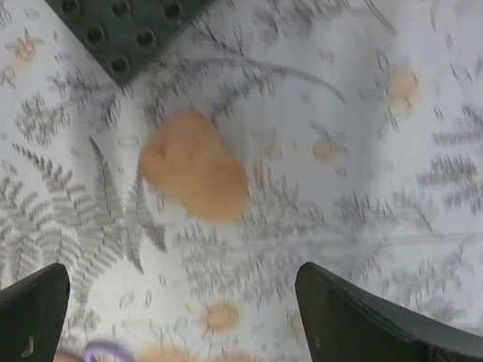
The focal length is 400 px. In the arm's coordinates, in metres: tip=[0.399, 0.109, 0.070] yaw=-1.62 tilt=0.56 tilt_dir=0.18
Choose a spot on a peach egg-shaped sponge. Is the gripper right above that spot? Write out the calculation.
Peach egg-shaped sponge: at (195, 176)
Going straight down, the gripper lands at: (200, 215)
Error right in the image ≈ 0.002 m
Error up in the image ≈ 0.028 m
Image right, in the arm's axes = (cos(yaw), sin(yaw)) = (cos(-1.62), sin(-1.62)) = (-0.049, -0.999)
Image up, in the arm's axes = (-sin(yaw), cos(yaw)) = (0.999, -0.049)
Move = error right · image right + error up · image up = 0.002 · (-0.049, -0.999) + 0.028 · (0.999, -0.049) = (0.028, -0.003) m
Target = tip + move = (0.399, 0.109) + (0.028, -0.003) = (0.427, 0.106) m
Distance to move = √(0.028² + (-0.003)²) = 0.028 m
Lined up (within 0.02 m)? 0.028 ≥ 0.02, so no
